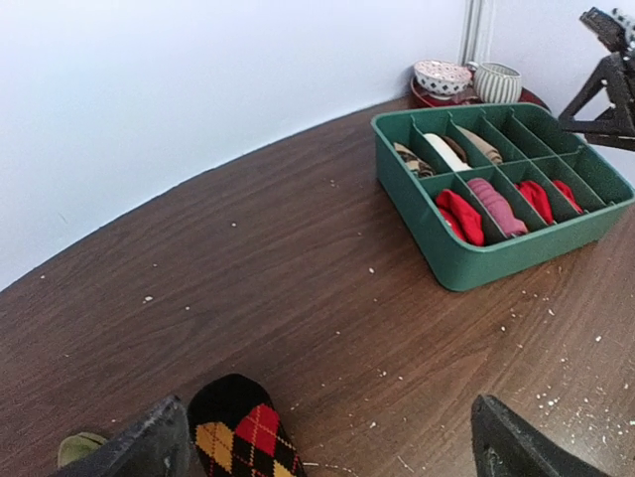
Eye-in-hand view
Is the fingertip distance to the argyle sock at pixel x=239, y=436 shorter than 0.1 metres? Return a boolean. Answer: false
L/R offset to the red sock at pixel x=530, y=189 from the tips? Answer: 0.244 metres right
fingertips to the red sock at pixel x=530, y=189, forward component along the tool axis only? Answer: 0.292 metres
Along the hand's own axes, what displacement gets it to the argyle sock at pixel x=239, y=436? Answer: 0.072 metres left, 0.149 metres down, 0.084 metres forward
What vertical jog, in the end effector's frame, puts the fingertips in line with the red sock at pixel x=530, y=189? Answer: 0.003 metres up
